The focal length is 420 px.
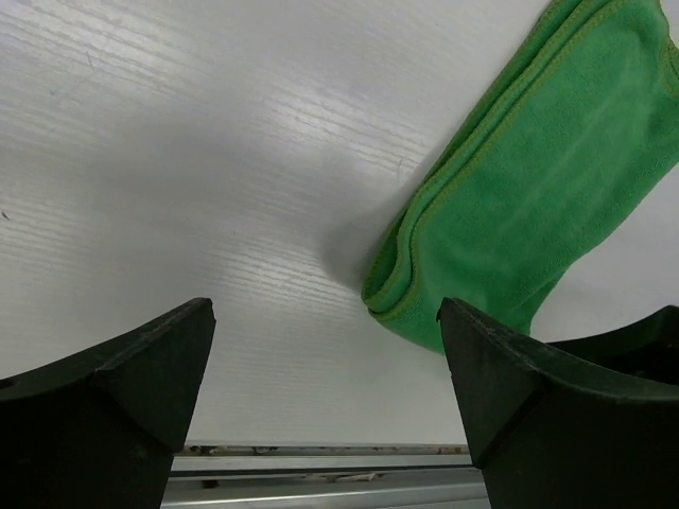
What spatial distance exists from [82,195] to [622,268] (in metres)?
0.404

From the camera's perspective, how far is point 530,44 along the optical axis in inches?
9.60

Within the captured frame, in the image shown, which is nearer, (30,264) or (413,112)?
(30,264)

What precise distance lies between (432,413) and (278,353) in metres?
0.143

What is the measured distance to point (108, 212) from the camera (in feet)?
0.606

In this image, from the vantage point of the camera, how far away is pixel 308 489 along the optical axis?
11.37 inches

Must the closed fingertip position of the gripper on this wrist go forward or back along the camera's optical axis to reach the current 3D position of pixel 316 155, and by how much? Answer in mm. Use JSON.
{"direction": "forward", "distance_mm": 67}

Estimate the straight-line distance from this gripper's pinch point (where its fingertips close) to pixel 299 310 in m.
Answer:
0.094

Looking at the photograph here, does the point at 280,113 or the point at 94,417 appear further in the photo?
the point at 280,113

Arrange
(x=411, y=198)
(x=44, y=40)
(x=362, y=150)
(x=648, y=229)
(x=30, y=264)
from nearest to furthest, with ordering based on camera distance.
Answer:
(x=44, y=40) < (x=30, y=264) < (x=362, y=150) < (x=411, y=198) < (x=648, y=229)

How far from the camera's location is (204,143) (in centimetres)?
19.2

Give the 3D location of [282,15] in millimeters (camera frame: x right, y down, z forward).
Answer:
(-27, -113, 189)

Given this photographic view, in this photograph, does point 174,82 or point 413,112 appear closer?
point 174,82

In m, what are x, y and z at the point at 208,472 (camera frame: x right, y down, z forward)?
(-0.083, 0.131, 0.254)

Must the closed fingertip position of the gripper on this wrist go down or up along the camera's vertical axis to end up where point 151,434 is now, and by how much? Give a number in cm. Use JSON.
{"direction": "down", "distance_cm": 2.7}

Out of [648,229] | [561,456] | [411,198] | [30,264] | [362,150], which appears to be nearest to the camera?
[561,456]

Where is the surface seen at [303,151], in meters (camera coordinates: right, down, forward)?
(-0.020, -0.056, 0.213)

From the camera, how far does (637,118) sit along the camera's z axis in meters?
0.287

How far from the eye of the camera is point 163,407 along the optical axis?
0.109 m

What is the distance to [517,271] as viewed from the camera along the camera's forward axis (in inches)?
11.22

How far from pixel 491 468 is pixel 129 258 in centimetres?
17.3

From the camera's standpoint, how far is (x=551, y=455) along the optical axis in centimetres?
7.3

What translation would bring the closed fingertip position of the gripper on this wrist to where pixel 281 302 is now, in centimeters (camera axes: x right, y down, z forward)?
(-2.8, 0.8, 8.5)

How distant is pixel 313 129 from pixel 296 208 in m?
0.041

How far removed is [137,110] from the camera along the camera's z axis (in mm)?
177

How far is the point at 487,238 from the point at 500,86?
9.1cm

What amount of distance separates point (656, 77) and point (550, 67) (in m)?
0.102
